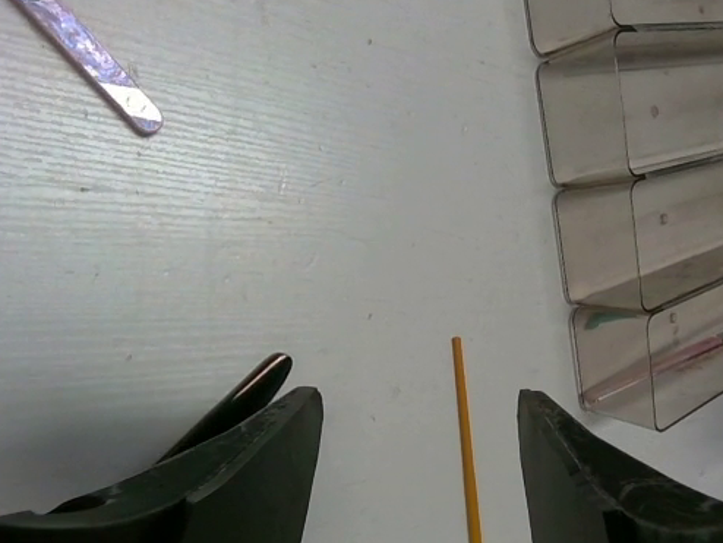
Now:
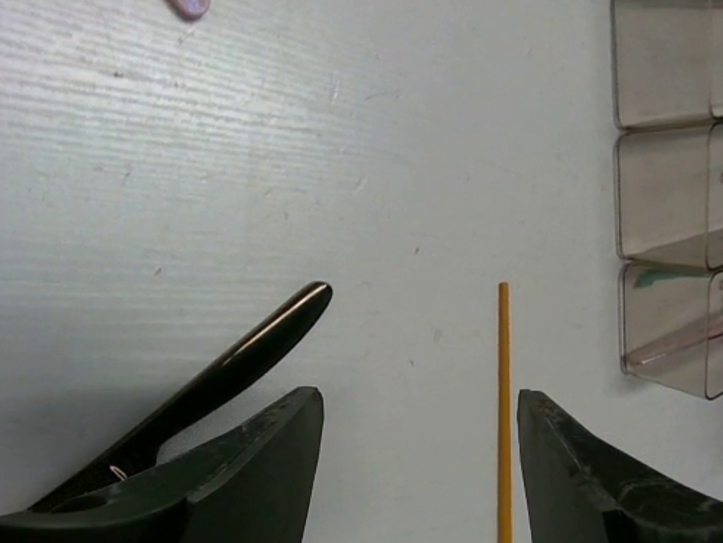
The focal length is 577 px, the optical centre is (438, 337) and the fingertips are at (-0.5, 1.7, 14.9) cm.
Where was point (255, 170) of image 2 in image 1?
[213, 259]
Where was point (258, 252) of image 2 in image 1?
[220, 332]
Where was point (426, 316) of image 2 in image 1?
[384, 375]
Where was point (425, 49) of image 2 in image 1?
[364, 136]
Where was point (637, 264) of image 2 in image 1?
[585, 307]
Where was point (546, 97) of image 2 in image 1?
[483, 166]
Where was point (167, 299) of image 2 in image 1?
[138, 382]
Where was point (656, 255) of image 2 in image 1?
[600, 299]
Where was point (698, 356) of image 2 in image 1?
[649, 390]
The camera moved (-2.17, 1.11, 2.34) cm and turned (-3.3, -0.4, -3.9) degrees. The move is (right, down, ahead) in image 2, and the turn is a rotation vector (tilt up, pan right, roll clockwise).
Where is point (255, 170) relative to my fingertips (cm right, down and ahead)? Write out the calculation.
In image 1: (213, 259)
Lens distortion: small
With the camera's turn undone = (213, 259) rotated by (3.3, 0.4, 3.9) degrees = (222, 210)
Disparity in y = 210 - 170 = 40 px
Pixels from centre = 210 - 337 = -127 px
Depth = (focal length × move down - pixels from centre × move ahead) / disparity = (577 × 1.11 - (-127) × 2.34) / 40 = (640.47 - (-297.18)) / 40 = 937.65 / 40 = 23.4 cm
Right of the camera = (x - centre x) × depth / focal length = (255 - 438) × 23.4 / 577 = -7.4 cm
Down from the camera = (y - centre y) × depth / focal length = (170 - 337) × 23.4 / 577 = -6.8 cm
From the fingertips = (right, down, depth) - fingertips = (-7.4, -6.8, 23.4) - (-0.5, 1.7, 14.9) = (-6.9, -8.5, 8.5) cm
Is that point where the fingertips would close? no
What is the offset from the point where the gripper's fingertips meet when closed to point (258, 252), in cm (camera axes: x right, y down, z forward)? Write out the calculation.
In image 1: (220, 332)
Lens distortion: small
With the camera's turn undone = (220, 332) rotated by (3.3, 0.4, 3.9) degrees = (226, 284)
Disparity in x = 226 - 258 = -32 px
Pixels from centre = 226 - 438 = -212 px
Depth = (focal length × move right - pixels from centre × move ahead) / disparity = (577 × (-2.17) - (-212) × 2.34) / (-32) = (-1252.09 - (-496.08)) / (-32) = -756.01 / (-32) = 23.6 cm
Right of the camera = (x - centre x) × depth / focal length = (258 - 438) × 23.6 / 577 = -7.4 cm
Down from the camera = (y - centre y) × depth / focal length = (252 - 337) × 23.6 / 577 = -3.5 cm
From the fingertips = (right, down, depth) - fingertips = (-7.4, -3.5, 23.6) - (-0.5, 1.7, 14.9) = (-6.9, -5.2, 8.7) cm
Is that point where the fingertips would close? no
